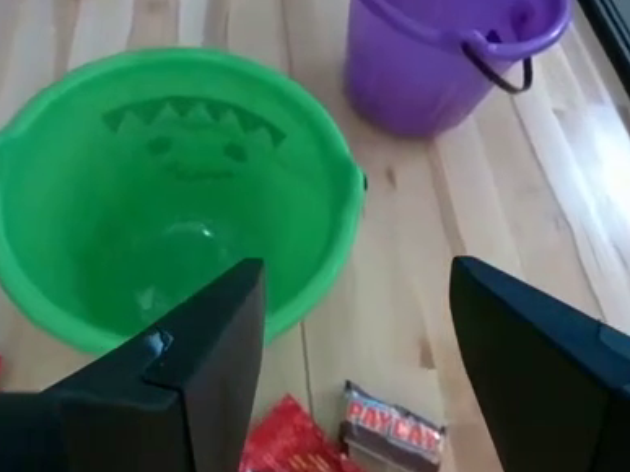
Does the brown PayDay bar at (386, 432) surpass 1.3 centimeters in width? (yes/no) yes
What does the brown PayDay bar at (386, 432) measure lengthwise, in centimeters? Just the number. 5.9
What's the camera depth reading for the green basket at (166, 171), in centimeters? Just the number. 34.3
